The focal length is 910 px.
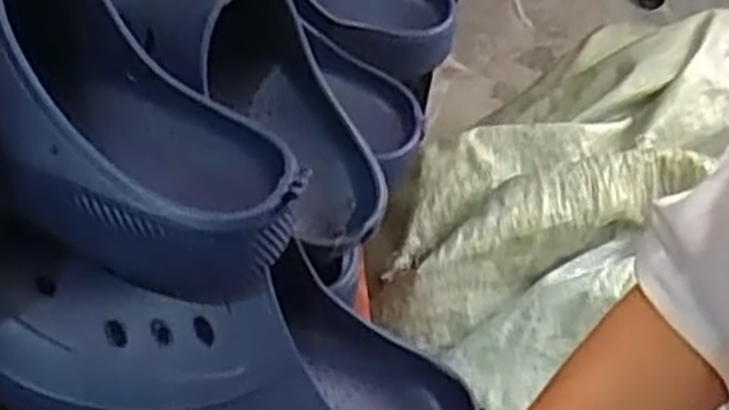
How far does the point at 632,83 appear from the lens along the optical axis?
1.027 meters

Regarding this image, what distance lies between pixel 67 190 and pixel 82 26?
9.9 cm

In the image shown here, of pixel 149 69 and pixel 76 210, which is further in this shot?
pixel 149 69

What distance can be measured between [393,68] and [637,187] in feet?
1.089

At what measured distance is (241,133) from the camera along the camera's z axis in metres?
0.415

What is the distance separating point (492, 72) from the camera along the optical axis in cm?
180.0

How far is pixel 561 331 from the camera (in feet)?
2.977

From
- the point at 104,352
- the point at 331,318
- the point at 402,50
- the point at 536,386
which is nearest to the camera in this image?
the point at 104,352

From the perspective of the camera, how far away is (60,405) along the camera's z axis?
403 millimetres

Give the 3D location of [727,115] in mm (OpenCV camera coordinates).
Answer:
(401, -98, 1043)

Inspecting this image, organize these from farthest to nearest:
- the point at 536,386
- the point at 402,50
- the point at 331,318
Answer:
the point at 536,386, the point at 402,50, the point at 331,318

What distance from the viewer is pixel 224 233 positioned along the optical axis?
0.370 m

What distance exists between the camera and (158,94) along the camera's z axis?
0.422 meters

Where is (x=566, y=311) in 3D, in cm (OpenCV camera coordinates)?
(19.7, 10.5, 90.4)

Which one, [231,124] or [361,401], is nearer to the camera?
[231,124]

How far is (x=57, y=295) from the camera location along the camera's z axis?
407 mm

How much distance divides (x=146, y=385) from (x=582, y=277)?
583 millimetres

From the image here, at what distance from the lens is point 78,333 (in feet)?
1.321

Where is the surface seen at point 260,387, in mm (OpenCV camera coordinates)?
(-48, 84, 417)

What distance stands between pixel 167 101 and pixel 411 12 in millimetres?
392

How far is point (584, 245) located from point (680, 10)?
130.2 cm

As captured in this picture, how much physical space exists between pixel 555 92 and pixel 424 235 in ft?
0.894

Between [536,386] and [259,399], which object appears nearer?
[259,399]
